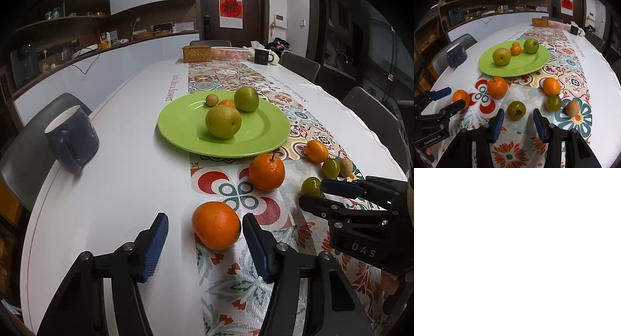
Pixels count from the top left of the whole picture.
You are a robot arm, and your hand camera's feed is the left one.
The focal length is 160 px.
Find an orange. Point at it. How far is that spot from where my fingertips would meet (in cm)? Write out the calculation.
Where the fingertips would meet: at (205, 217), depth ≈ 13.1 cm
Orange: at (216, 225), depth ≈ 11.1 cm
Ahead = object depth − fingertip depth = 11.1 − 13.1 = -2.0 cm
Right of the fingertips ≈ 0.8 cm
Down from the fingertips ≈ 0.1 cm
Distance = √(ahead² + right² + down²) = √((-2.0)² + 0.8² + 0.1²) = 2.2 cm
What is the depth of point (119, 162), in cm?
21.4
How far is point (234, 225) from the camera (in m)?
0.116
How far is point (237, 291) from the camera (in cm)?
10.8
